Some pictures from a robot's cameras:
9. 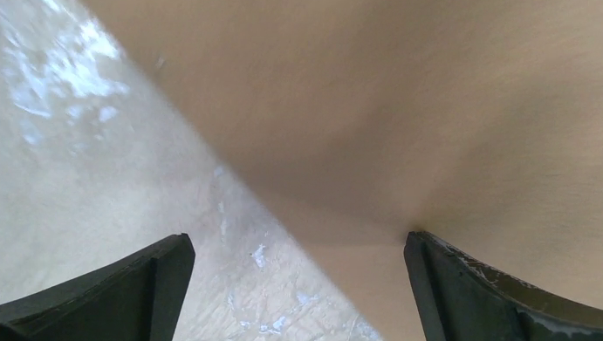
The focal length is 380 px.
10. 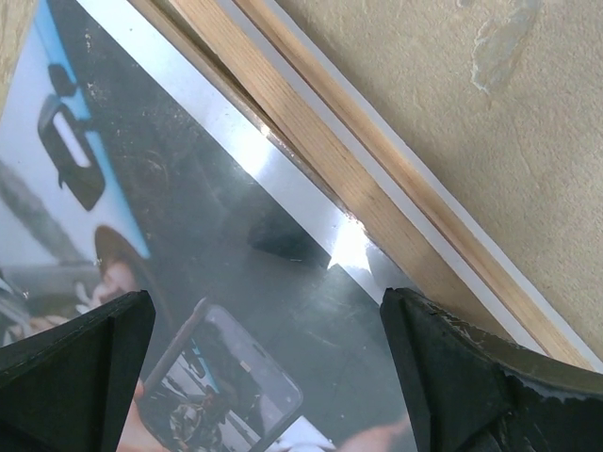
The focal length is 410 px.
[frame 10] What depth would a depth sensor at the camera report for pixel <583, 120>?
Depth: 12.0 cm.

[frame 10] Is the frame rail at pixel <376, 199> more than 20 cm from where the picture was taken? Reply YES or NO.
NO

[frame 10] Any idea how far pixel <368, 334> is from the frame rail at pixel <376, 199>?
Just about 5.7 cm.

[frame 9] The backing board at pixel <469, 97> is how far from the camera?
Roughly 14.7 cm from the viewpoint.

